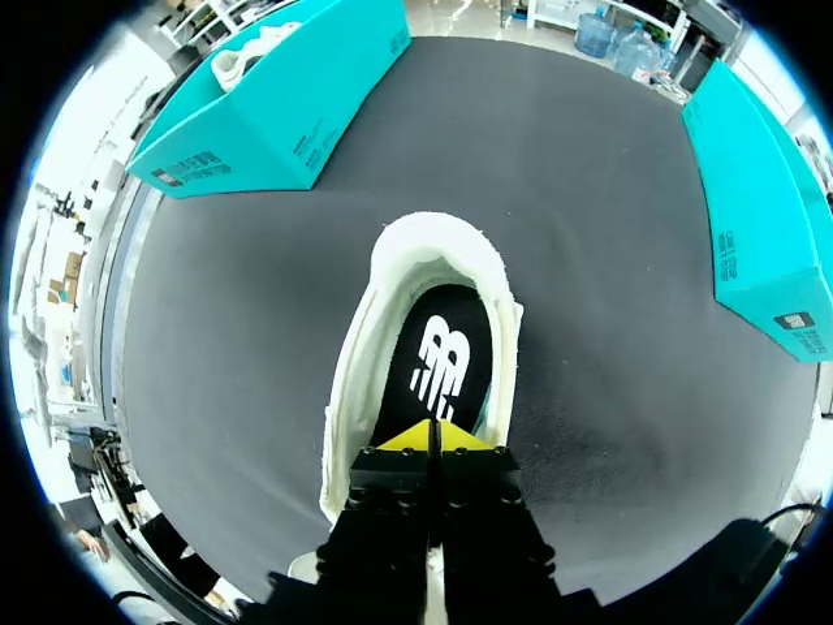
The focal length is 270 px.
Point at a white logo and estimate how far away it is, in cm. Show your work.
Pixel: (444, 348)
Edge pixels: (428, 409), (450, 332)
Apparent size = sqrt((450 - 428)**2 + (409 - 332)**2) = 80 px
True size ~ 4.4 cm
Distance from the camera = focal length * true size / apparent size = 270 * 4.4 / 80 = 14.8 cm
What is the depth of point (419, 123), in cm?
21.8
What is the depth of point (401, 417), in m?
0.143
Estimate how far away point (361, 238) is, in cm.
21.0
